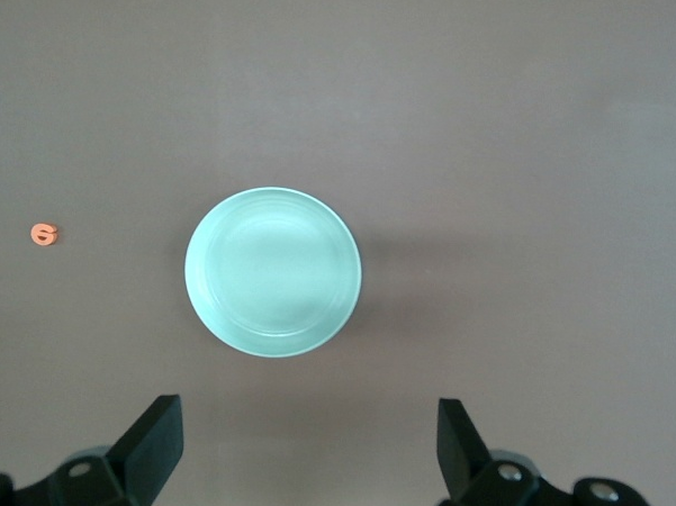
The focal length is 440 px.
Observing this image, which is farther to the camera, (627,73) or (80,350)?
(80,350)

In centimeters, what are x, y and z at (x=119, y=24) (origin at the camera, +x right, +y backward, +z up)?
(-23.7, -46.8, 24.9)

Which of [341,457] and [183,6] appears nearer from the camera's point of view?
[183,6]

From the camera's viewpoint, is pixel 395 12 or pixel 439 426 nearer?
pixel 439 426

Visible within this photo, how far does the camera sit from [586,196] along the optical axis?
20.15 inches

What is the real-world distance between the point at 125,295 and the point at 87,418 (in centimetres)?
17.4

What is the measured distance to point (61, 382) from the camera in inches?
21.36

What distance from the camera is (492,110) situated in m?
0.492

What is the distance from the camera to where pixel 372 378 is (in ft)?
1.799

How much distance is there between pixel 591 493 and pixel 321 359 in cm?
46.1

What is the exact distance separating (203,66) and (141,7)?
8.8 cm

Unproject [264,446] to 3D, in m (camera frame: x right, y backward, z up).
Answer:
(-0.094, -0.563, -0.251)

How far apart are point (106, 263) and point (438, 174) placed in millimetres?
405

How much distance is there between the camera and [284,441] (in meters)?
0.561

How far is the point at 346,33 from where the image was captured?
474 mm

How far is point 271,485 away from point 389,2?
606mm

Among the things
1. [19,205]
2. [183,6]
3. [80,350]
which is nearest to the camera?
[183,6]

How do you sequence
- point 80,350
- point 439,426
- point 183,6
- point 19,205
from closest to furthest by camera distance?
point 439,426, point 183,6, point 19,205, point 80,350

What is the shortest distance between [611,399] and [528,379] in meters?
0.116

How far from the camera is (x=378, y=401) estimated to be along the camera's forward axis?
55.4cm

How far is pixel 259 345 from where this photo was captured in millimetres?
521

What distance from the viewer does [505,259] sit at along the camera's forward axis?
1.717ft

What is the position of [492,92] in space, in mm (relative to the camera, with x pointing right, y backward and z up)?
(175, -488, 182)
